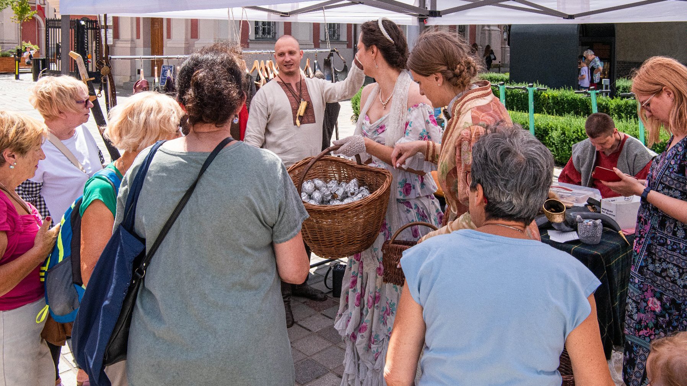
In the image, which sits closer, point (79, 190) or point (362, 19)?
point (79, 190)

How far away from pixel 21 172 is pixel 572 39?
12.0m

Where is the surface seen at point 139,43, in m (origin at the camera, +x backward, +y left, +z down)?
(-23.67, 8.41, -6.17)

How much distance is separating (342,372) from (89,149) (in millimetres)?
1941

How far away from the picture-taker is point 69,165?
303 centimetres

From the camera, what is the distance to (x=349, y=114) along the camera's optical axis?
50.3ft

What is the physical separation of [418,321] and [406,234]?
1517 mm

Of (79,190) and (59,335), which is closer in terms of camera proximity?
(59,335)

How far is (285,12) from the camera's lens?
19.4 feet

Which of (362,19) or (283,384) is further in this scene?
(362,19)

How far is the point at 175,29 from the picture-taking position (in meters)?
22.3

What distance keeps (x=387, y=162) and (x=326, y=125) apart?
66.5 inches

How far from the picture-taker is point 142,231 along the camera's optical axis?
175cm

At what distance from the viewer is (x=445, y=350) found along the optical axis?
1.43 metres

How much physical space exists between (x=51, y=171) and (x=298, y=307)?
1.98 metres

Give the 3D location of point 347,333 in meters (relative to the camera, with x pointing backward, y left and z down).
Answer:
(-3.11, -0.02, 0.76)

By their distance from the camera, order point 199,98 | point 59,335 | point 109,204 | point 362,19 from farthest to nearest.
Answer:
point 362,19
point 59,335
point 109,204
point 199,98

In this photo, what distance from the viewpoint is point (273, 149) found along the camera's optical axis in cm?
396

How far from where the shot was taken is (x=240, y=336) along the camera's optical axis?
1.75 m

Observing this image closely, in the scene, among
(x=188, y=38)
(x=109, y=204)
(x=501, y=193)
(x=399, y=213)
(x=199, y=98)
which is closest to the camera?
(x=501, y=193)

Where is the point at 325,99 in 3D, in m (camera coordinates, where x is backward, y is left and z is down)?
(-4.15, 0.13, -0.68)

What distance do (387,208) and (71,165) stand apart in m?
1.69

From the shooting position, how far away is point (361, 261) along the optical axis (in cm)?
308
